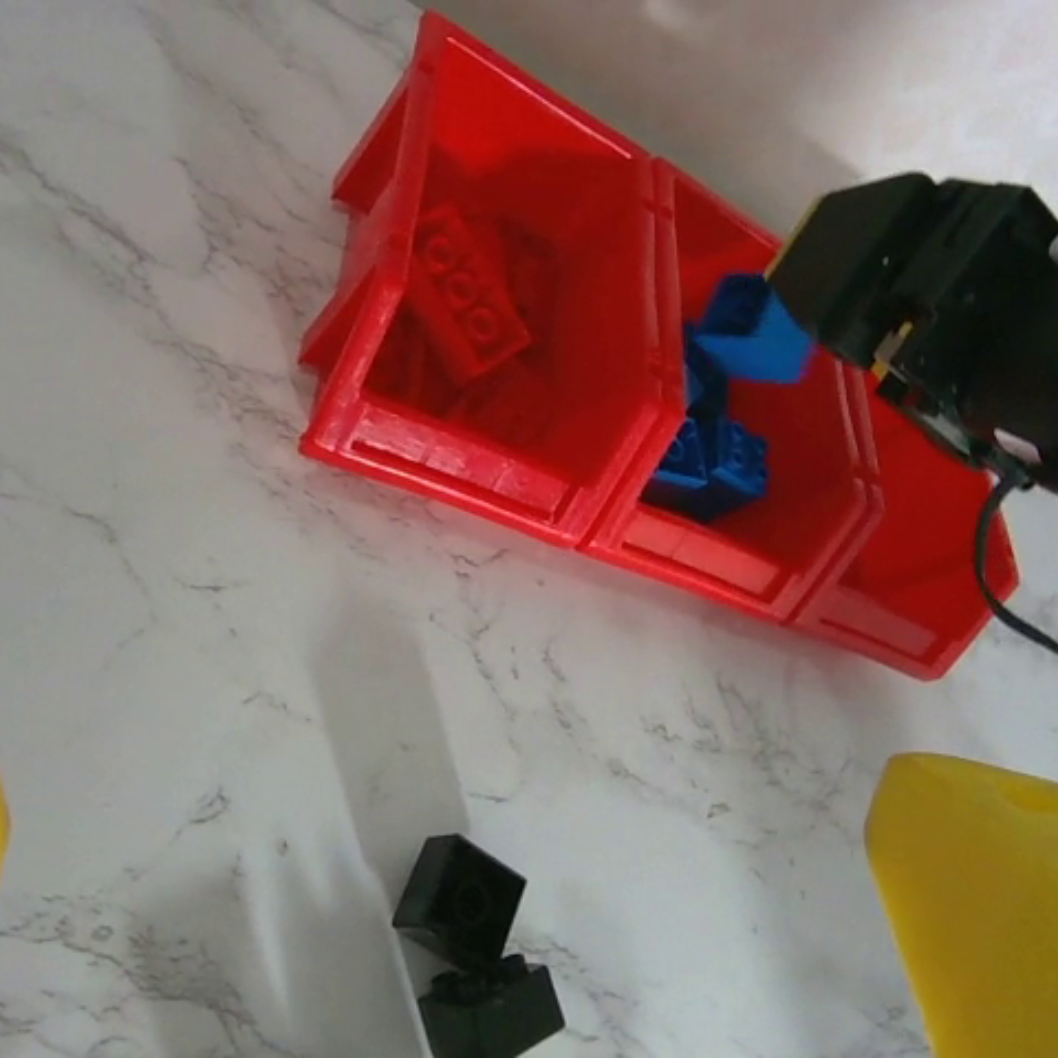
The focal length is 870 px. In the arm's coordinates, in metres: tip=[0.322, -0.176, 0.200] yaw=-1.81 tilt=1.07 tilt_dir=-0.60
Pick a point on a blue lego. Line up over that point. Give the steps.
Blue lego: at (750, 336)
Where the gripper would land: (74, 871)
Error right in the picture ~ 0.226 m
Error up in the picture ~ 0.225 m
Picture right, in the arm's axes = (cos(yaw), sin(yaw)) = (cos(-1.81), sin(-1.81)) = (-0.237, -0.972)
Picture up, in the arm's axes = (-sin(yaw), cos(yaw)) = (0.972, -0.237)
Move = error right * picture right + error up * picture up = 0.226 * (-0.237, -0.972) + 0.225 * (0.972, -0.237) = (0.165, -0.273) m
New position = tip + move = (0.322, -0.176) + (0.165, -0.273) = (0.487, -0.449) m
Distance to move = sqrt(0.165**2 + (-0.273)**2) = 0.319 m
Already lined up (within 0.02 m)? 0.319 >= 0.02, so no
